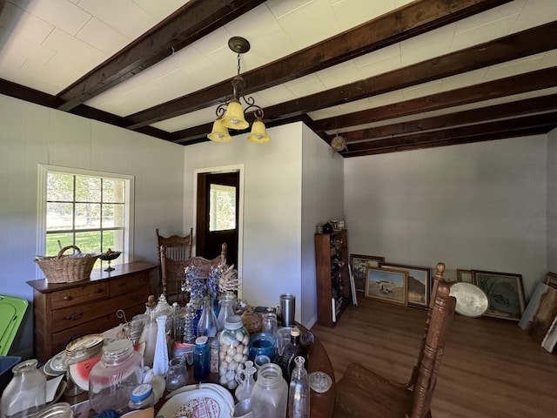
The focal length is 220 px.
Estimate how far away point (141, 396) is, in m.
0.767
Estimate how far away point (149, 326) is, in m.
1.097
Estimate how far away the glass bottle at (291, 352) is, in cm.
111.4
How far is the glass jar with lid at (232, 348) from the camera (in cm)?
99.6
